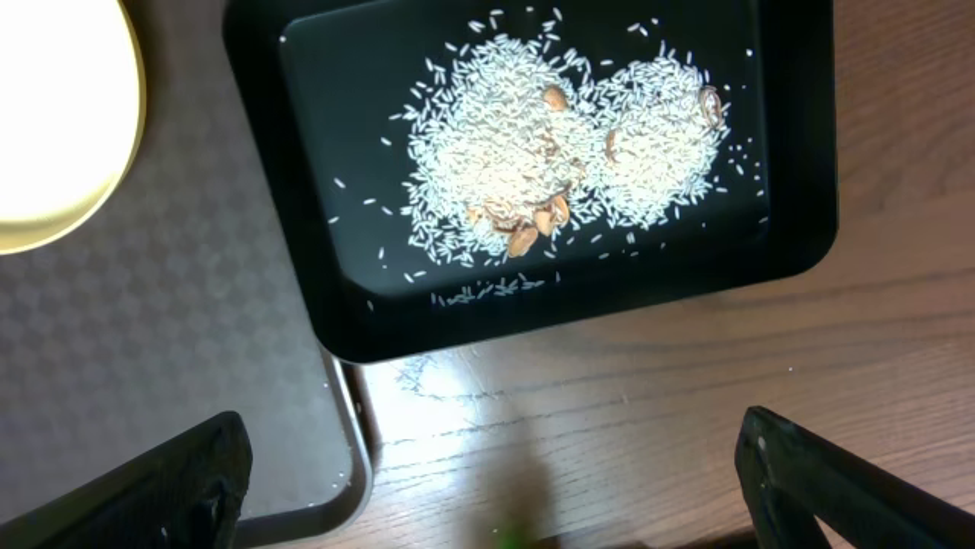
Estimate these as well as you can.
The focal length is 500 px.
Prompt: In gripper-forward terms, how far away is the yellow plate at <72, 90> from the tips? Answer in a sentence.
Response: To be level with the yellow plate at <72, 90>, the gripper must still advance 19.5 cm.

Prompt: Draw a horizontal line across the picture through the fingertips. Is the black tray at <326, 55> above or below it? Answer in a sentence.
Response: In the picture, the black tray at <326, 55> is above the fingertips.

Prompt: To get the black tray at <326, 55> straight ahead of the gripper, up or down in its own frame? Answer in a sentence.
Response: In the gripper frame, the vertical direction toward the black tray at <326, 55> is up.

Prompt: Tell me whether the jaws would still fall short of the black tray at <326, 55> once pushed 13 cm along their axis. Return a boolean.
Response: True

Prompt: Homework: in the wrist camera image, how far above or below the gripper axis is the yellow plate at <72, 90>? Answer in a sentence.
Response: The gripper's vertical error to the yellow plate at <72, 90>, expressed in its own frame, is 5.1 cm up.

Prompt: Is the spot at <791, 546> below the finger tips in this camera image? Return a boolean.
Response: True.

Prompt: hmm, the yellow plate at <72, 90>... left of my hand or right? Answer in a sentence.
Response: With the gripper as reference, the yellow plate at <72, 90> sits to the left.

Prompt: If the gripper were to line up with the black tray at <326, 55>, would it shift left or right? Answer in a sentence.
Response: In the photo, the black tray at <326, 55> is found to the left of the gripper.

